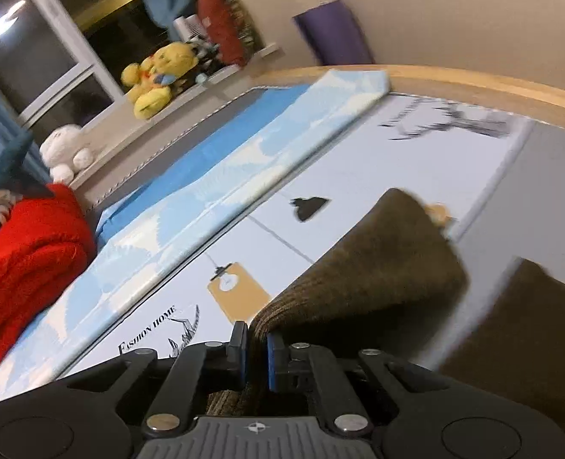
Can you see whether the spot at (386, 46) or the spot at (470, 99) is farther from the camera?
Answer: the spot at (386, 46)
Depth reading at the spot at (209, 65)?
Answer: roughly 123.5 cm
how far apart the spot at (349, 160) and the spot at (267, 283)
Answer: roughly 26.2 cm
Estimate how far from the lens the spot at (349, 160) is.
Answer: roughly 53.1 cm
What's the distance to the spot at (100, 39) from the camera position?
Answer: roughly 149.9 cm
If I'm looking through this camera, how far away is the spot at (267, 283)?
Answer: roughly 40.8 cm
